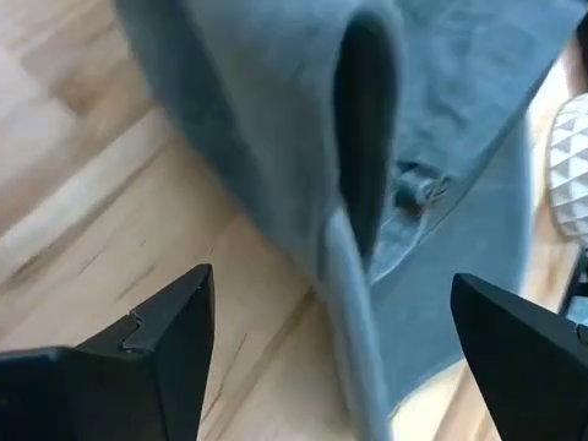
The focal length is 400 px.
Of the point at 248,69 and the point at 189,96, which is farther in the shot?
the point at 189,96

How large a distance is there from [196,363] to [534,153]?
30.3 cm

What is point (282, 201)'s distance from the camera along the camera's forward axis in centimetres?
8.8

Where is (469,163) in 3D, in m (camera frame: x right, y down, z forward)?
(0.078, -0.025, 0.169)

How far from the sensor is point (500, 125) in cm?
16.8

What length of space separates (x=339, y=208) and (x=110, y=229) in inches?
3.09

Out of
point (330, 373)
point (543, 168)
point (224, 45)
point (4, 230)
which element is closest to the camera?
point (224, 45)

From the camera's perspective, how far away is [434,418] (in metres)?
0.221

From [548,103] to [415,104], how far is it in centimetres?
19.5

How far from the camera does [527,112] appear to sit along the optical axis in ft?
0.579

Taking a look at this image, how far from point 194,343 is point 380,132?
58 millimetres

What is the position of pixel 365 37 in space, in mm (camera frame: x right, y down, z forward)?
(11, -29, 63)

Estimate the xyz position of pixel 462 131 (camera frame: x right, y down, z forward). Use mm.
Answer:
(75, -40, 172)

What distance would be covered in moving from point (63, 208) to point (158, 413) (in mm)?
75

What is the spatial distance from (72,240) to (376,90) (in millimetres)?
95

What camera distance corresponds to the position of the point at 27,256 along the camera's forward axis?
112mm

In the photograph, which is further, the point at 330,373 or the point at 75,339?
the point at 330,373

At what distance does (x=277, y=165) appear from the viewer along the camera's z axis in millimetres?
82

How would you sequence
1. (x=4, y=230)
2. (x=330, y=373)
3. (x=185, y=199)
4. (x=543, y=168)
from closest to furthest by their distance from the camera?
(x=4, y=230) < (x=185, y=199) < (x=330, y=373) < (x=543, y=168)

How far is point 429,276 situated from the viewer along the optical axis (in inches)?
7.40

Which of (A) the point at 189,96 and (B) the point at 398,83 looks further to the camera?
(A) the point at 189,96

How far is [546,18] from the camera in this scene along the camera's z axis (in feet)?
0.554

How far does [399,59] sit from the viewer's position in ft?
0.224
